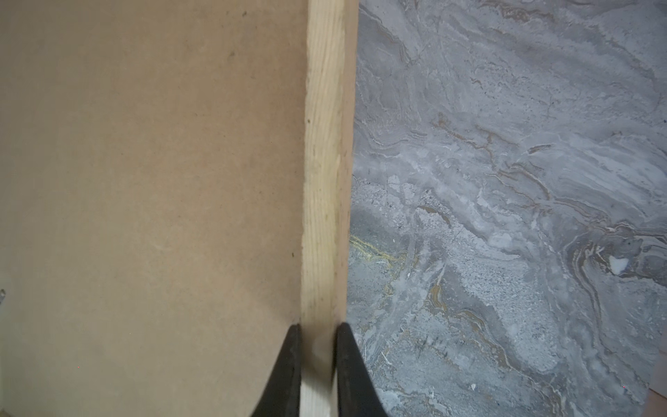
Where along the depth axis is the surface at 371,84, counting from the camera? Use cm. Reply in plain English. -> The surface at 371,84 appears at a camera distance of 22.4 centimetres.
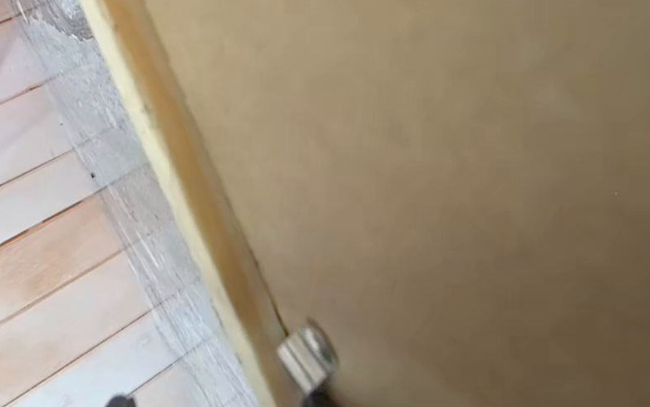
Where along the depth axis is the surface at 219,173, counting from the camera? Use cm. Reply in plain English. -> The surface at 219,173 appears at a camera distance of 9.6 centimetres.
